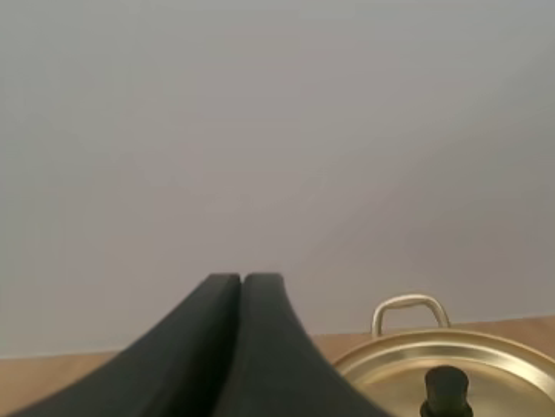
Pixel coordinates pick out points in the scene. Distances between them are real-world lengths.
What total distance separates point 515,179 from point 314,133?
17.2cm

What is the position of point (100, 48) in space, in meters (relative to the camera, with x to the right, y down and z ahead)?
(-0.136, -0.123, 0.460)

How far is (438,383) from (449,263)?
21.3cm

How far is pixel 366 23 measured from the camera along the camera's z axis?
1.460 feet

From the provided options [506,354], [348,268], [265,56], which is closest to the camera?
[506,354]

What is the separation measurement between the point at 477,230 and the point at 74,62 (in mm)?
355

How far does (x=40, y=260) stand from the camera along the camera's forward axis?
1.745 ft

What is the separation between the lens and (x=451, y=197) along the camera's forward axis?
495 mm

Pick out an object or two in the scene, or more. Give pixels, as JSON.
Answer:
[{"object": "loop handle", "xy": [409, 308]}]

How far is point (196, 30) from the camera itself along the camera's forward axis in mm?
452

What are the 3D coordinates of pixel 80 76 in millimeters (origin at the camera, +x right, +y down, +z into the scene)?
(-153, -104, 468)

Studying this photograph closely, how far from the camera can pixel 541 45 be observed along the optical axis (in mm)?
445

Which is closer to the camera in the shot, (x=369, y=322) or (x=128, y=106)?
(x=128, y=106)

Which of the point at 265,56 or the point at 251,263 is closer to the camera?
the point at 265,56

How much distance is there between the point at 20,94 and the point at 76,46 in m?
0.060

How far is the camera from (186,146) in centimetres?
48.8

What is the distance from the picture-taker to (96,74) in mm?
467

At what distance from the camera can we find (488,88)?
0.459 m
